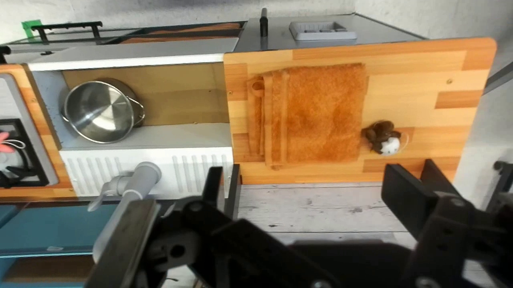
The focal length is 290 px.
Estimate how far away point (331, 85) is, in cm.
45.4
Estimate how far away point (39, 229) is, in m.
0.478
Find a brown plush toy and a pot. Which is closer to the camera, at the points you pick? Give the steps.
Brown plush toy: at (380, 134), depth ≈ 47.9 cm
Pot: at (102, 111), depth ≈ 56.4 cm
Compare the depths: 47.9 < 56.4
Closer: brown plush toy
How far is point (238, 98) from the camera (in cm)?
48.5
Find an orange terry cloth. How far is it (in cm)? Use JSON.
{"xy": [318, 92], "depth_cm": 46.1}
